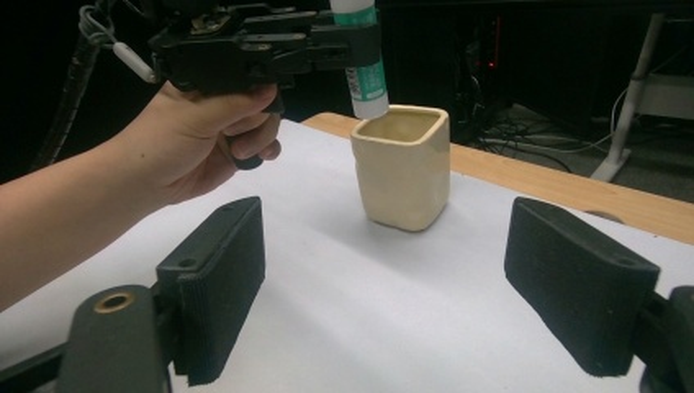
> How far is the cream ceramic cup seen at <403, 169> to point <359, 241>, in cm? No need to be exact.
About 10 centimeters.
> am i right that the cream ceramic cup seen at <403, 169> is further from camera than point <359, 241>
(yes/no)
No.
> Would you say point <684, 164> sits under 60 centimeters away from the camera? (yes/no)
No.
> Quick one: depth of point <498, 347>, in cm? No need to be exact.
About 26 centimeters.
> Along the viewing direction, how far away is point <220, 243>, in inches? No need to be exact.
About 3 inches.
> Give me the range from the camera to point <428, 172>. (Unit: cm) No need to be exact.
About 34 centimeters.
